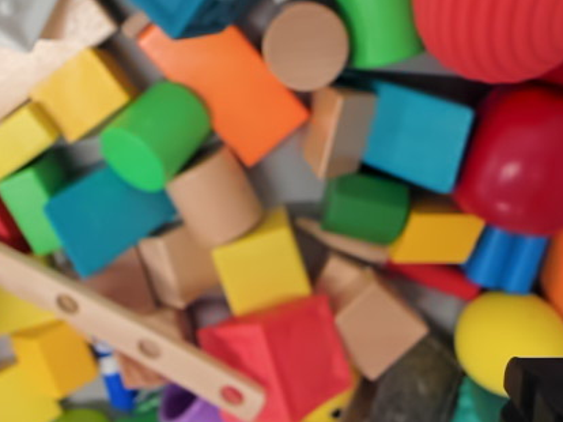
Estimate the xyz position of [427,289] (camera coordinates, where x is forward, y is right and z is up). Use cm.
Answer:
(43.3, 9.1, -4.9)

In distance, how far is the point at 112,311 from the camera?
14.14 inches

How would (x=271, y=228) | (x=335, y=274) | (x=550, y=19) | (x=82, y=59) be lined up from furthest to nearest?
(x=335, y=274) > (x=271, y=228) > (x=82, y=59) > (x=550, y=19)

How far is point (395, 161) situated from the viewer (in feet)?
1.201

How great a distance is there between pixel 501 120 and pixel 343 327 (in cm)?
14.0

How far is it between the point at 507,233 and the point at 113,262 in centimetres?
22.1

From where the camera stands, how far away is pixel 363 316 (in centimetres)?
38.7

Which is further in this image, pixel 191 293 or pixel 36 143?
pixel 191 293

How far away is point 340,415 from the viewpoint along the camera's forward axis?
41.2 centimetres

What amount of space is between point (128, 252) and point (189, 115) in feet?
0.309

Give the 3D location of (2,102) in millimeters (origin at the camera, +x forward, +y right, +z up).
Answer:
(359, -147, 57)

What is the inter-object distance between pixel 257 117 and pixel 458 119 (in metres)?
0.104

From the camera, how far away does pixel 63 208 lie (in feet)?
1.146

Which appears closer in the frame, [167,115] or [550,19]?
[550,19]

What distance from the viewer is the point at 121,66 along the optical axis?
37.7 centimetres

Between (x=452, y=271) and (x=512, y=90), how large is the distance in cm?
11.7

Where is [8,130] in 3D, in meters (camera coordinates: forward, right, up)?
(0.344, -0.138, 0.041)

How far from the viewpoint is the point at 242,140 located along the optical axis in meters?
0.375

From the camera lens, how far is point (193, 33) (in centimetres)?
31.2

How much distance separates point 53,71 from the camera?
356 mm

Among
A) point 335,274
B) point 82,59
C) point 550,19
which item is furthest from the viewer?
point 335,274

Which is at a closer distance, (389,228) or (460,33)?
(460,33)

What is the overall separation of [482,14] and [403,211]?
0.118 meters
